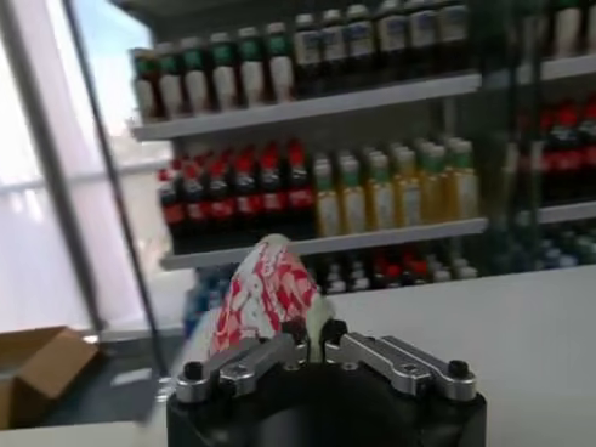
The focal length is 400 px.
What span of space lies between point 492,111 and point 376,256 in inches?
19.83

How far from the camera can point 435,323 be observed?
517 mm

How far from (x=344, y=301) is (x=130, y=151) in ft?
4.39

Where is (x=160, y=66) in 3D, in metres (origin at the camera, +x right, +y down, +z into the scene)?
(-0.357, -0.408, 1.029)

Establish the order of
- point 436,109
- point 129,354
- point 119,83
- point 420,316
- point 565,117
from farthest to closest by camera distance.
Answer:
1. point 129,354
2. point 119,83
3. point 436,109
4. point 565,117
5. point 420,316

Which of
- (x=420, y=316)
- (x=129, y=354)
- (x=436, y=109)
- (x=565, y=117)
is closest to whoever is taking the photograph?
(x=420, y=316)

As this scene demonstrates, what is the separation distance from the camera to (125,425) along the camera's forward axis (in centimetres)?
41.1

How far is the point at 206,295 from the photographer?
1254mm

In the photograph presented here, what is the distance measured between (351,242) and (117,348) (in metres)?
1.51

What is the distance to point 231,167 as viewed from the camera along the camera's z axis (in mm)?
1111

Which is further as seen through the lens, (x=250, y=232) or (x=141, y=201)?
(x=141, y=201)

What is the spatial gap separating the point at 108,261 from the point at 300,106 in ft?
4.47

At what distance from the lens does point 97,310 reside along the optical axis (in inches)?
77.22

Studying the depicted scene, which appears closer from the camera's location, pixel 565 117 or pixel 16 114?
pixel 565 117

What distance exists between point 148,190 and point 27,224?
0.68 meters

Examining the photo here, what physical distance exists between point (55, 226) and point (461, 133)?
177.8 cm

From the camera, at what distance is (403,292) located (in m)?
0.61

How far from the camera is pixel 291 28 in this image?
1016 mm

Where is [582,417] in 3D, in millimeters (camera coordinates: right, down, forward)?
(252, 172, 353)

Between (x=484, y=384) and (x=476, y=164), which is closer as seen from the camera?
(x=484, y=384)

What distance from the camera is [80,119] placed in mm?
1673

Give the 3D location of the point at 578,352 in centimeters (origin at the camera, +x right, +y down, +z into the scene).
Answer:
(30.3, 14.0, 43.0)

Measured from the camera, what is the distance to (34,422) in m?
1.63
